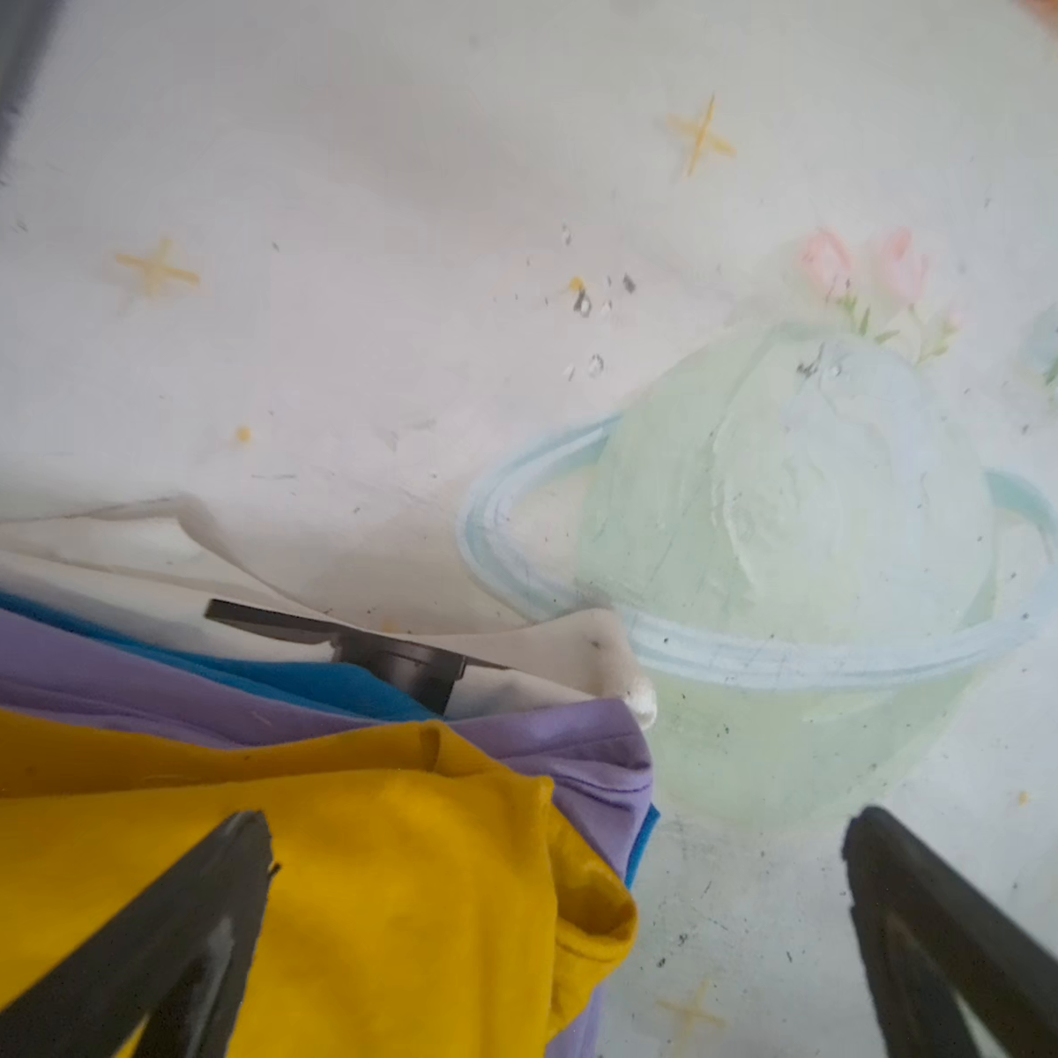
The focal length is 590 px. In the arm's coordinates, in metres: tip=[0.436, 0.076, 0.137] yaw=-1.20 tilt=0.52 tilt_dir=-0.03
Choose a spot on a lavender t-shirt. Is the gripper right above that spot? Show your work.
Lavender t-shirt: at (561, 746)
Going straight down, the gripper lands at: (487, 681)
Error right in the picture ≈ 0.020 m
Error up in the picture ≈ -0.017 m
Picture right, in the arm's axes = (cos(yaw), sin(yaw)) = (cos(-1.20), sin(-1.20)) = (0.362, -0.932)
Picture up, in the arm's axes = (-sin(yaw), cos(yaw)) = (0.932, 0.362)
Move = error right · picture right + error up · picture up = 0.020 · (0.362, -0.932) + (-0.017) · (0.932, 0.362) = (-0.009, -0.025) m
Target = tip + move = (0.436, 0.076) + (-0.009, -0.025) = (0.427, 0.051) m
Length of the move = √((-0.009)² + (-0.025)²) = 0.027 m
Lined up (within 0.02 m)? 0.027 ≥ 0.02, so no
